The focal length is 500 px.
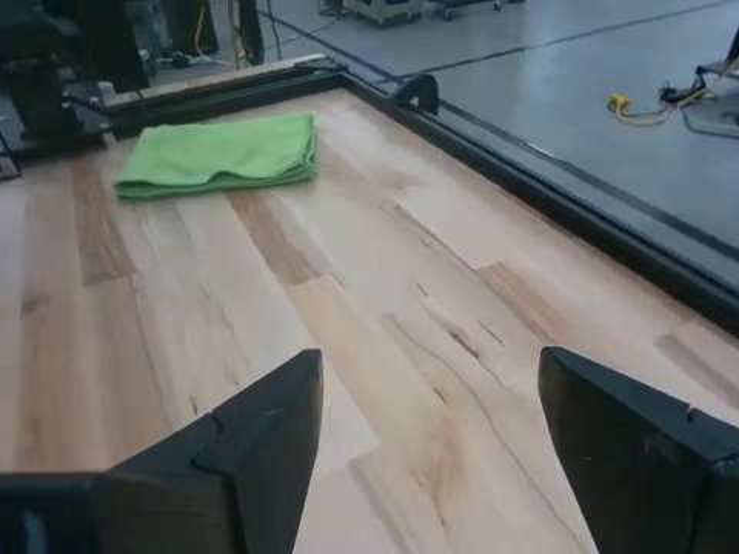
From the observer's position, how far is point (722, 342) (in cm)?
30.2

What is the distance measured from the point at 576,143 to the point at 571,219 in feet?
7.545

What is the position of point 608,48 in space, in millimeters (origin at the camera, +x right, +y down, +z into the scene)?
(1704, -1626, 3493)

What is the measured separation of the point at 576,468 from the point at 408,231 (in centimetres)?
33.8

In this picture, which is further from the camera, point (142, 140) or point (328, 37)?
point (328, 37)

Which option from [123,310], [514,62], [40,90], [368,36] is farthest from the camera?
[368,36]

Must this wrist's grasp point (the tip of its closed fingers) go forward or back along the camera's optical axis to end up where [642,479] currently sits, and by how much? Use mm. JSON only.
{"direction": "back", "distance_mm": 40}

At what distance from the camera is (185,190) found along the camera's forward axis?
487 millimetres

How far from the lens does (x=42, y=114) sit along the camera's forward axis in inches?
22.21

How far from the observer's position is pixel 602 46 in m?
3.530

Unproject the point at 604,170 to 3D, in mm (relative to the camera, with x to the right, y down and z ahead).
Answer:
(1062, -483, 2225)

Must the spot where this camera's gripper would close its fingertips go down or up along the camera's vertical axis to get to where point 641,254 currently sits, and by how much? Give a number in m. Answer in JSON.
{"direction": "up", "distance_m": 0.035}

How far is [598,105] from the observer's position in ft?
9.119

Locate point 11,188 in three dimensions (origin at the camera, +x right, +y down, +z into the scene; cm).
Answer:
(-37.4, -9.2, 52.8)

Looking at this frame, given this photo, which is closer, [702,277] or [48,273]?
[702,277]

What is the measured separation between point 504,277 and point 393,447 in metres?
0.159

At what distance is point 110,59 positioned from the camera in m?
0.879

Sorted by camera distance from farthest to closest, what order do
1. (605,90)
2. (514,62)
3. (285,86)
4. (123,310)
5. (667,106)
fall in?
(514,62)
(605,90)
(667,106)
(285,86)
(123,310)

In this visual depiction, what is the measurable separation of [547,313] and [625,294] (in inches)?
2.39

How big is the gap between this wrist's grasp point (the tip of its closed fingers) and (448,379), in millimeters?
194

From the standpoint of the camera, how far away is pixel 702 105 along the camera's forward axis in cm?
265.4

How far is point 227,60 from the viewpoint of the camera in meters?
3.348

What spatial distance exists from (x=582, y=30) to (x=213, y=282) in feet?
14.282

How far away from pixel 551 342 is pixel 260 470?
0.277 metres

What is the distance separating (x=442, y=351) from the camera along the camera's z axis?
0.313 metres

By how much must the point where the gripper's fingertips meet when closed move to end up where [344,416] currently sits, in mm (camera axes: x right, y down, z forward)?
(-28, 59, 173)

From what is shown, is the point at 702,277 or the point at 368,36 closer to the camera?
the point at 702,277
